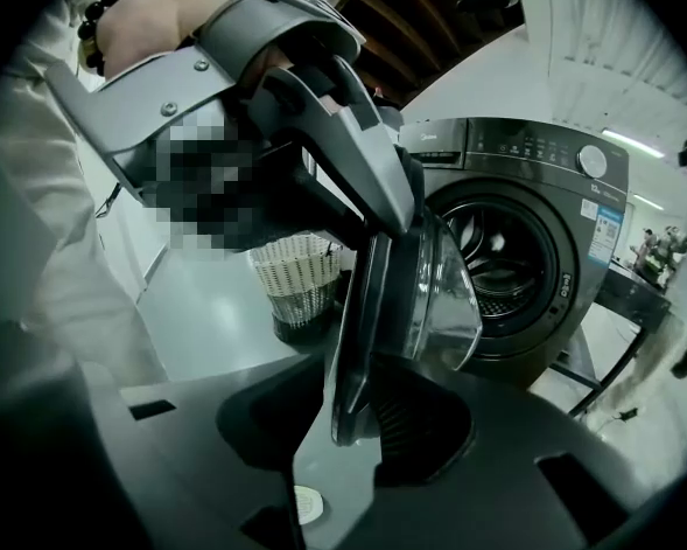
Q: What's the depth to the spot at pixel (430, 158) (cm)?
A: 38.0
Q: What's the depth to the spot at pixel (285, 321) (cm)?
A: 73.2
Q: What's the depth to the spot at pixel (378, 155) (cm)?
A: 8.7
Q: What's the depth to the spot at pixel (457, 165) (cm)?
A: 33.7
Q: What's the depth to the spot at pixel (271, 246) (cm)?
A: 87.3
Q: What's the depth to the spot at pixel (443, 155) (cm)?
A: 35.2
